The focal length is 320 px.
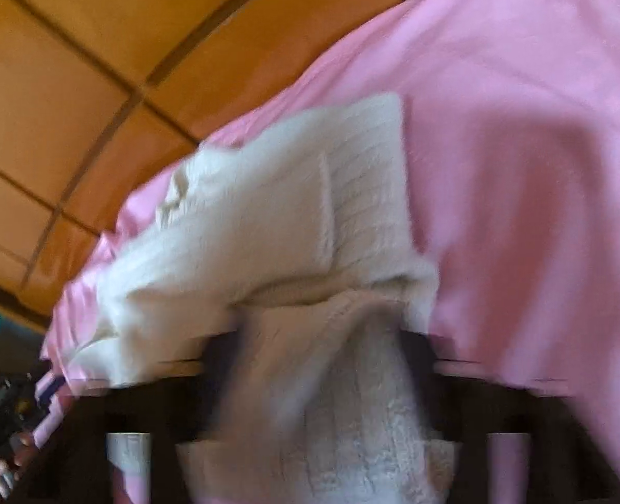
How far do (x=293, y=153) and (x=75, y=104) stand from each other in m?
0.417

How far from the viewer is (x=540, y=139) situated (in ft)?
0.495

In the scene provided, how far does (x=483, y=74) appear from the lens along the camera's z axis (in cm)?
19.1

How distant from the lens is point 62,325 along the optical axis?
589mm

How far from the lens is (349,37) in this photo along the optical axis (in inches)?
12.65

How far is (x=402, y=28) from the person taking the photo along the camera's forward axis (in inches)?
9.98

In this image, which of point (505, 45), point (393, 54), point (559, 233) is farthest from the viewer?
point (393, 54)

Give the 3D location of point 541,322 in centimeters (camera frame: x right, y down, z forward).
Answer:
(10.7, 3.5, 11.8)

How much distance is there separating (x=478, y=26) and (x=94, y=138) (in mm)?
576

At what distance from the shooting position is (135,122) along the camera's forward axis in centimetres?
42.7

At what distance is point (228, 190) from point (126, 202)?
37.4 centimetres

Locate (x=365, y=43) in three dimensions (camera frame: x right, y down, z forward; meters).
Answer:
(0.059, -0.224, 0.291)

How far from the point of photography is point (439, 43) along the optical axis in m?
0.225

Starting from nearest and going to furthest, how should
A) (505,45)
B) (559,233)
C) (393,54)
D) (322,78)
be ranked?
(559,233) → (505,45) → (393,54) → (322,78)

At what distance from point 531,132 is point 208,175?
1.024ft

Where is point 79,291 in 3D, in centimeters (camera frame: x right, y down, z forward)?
(-52.6, 10.0, 59.1)

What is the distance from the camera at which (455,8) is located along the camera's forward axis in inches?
8.75

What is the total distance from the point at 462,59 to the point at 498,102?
6.3 cm

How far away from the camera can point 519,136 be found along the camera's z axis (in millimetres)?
161

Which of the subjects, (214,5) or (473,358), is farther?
(214,5)

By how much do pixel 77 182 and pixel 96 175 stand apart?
0.063 meters

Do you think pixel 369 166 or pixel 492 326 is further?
pixel 369 166

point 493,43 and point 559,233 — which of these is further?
point 493,43
